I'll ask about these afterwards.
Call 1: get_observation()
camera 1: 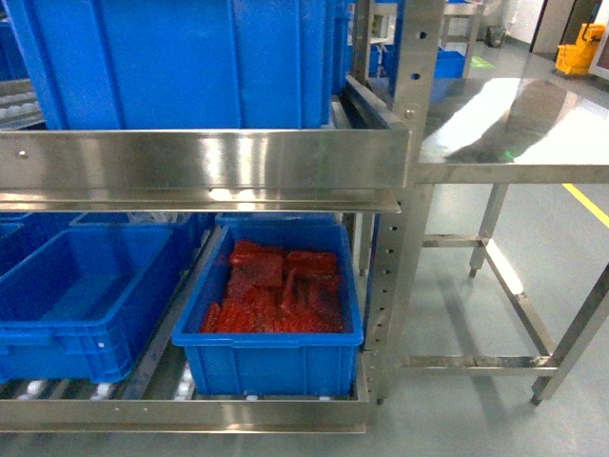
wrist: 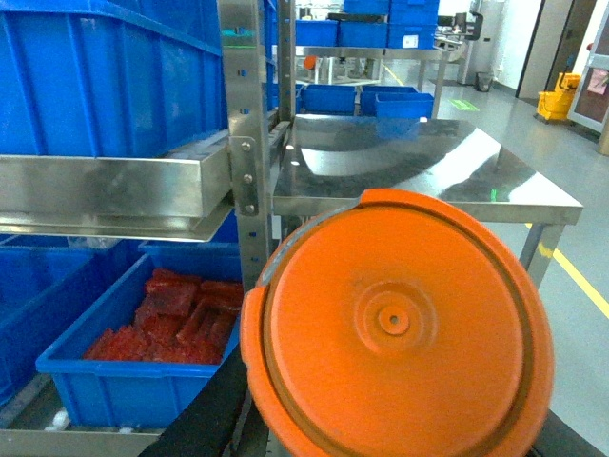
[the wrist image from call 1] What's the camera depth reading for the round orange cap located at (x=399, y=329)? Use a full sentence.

The round orange cap located at (x=399, y=329) appears at a camera distance of 2.6 inches.

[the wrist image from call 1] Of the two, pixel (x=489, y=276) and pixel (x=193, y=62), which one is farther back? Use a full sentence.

Of the two, pixel (x=489, y=276) and pixel (x=193, y=62), the farther is pixel (x=193, y=62).

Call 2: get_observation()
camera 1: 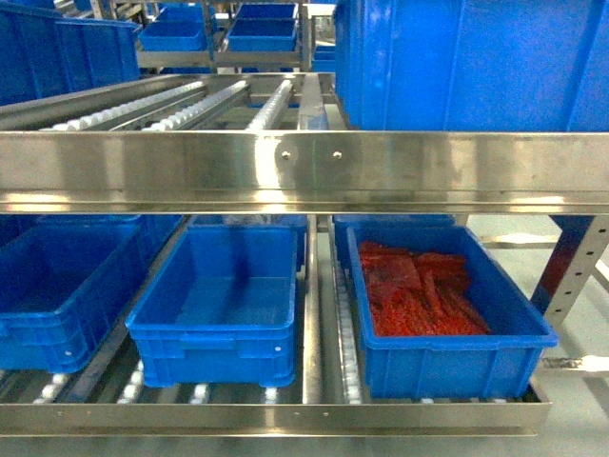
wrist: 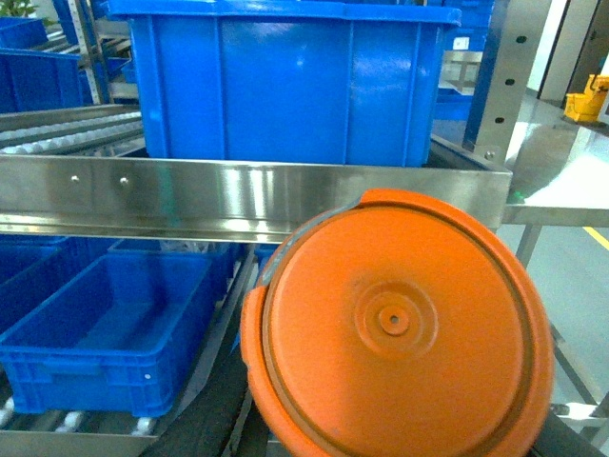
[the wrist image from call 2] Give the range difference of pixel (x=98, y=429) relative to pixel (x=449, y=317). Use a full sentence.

Relative to the camera, pixel (x=98, y=429) is deeper than pixel (x=449, y=317) by 27.1 inches.

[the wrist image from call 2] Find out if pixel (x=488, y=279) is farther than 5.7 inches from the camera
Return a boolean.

false

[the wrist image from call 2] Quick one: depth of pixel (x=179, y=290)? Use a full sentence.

The camera is separated from pixel (x=179, y=290) by 43.4 inches.

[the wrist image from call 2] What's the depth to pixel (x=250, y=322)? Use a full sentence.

The scene depth at pixel (x=250, y=322) is 2.6 inches.

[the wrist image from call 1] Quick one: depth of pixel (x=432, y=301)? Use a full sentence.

Pixel (x=432, y=301) sits 2.6 inches from the camera.

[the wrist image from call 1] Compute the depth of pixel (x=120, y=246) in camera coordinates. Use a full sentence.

The z-distance from the camera to pixel (x=120, y=246) is 47.1 inches.

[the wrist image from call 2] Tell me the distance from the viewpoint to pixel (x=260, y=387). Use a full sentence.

Seen from the camera, pixel (x=260, y=387) lies at a depth of 2.6 inches.

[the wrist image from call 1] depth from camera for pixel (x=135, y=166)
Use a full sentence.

In camera coordinates, pixel (x=135, y=166) has a depth of 16.8 inches.

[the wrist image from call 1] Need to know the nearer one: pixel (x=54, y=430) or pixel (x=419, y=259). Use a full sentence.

Of pixel (x=419, y=259) and pixel (x=54, y=430), the one nearer the lens is pixel (x=419, y=259).

